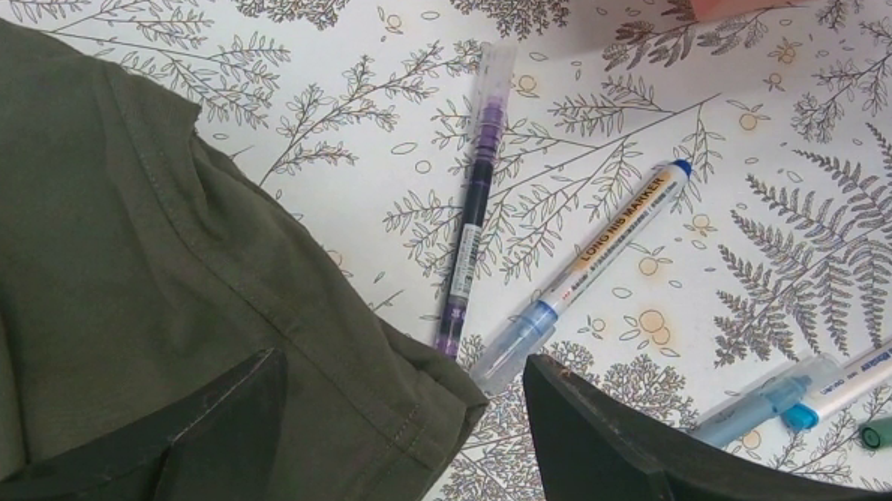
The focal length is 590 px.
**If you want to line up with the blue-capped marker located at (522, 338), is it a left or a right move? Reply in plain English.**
It's right for the blue-capped marker located at (522, 338).

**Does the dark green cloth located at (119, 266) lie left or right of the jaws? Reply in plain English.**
I'd say left.

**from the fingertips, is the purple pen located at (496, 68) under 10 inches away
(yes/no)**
yes

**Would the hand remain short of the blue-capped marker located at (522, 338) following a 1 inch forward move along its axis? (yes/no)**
yes

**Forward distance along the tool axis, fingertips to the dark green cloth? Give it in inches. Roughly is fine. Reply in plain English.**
Around 2 inches forward.

